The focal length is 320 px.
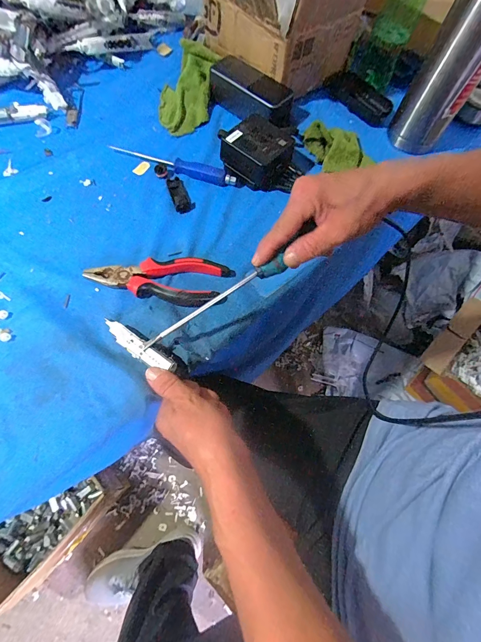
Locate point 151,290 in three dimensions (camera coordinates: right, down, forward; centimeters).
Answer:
(-10.3, -3.6, 37.0)

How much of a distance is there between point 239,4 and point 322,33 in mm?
123

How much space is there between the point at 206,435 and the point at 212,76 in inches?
20.29

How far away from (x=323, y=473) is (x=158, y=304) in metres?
0.31

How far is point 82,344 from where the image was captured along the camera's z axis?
1.129ft

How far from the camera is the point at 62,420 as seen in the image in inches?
12.73

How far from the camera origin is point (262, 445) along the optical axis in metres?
0.45

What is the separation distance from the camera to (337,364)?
98.4 centimetres

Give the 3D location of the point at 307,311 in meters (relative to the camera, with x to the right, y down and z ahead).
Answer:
(0.208, -0.030, 0.991)

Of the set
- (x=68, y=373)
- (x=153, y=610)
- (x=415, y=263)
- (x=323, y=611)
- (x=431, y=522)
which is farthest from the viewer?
(x=415, y=263)

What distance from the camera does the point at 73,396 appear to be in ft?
1.09

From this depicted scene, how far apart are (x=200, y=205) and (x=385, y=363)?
0.81 metres

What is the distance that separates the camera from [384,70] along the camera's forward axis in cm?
51.6

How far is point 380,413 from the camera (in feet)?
1.39

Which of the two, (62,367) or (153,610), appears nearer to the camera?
(62,367)

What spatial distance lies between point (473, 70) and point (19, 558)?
1220 millimetres

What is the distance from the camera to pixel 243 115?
1.647 feet

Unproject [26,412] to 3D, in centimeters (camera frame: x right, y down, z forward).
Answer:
(-21.8, 9.2, 32.4)

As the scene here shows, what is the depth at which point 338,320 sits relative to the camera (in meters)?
1.03

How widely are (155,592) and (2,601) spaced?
0.33 meters

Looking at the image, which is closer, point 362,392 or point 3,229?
point 3,229

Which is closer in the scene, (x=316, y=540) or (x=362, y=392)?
(x=316, y=540)

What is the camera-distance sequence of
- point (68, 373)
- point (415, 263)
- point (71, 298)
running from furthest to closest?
point (415, 263), point (71, 298), point (68, 373)
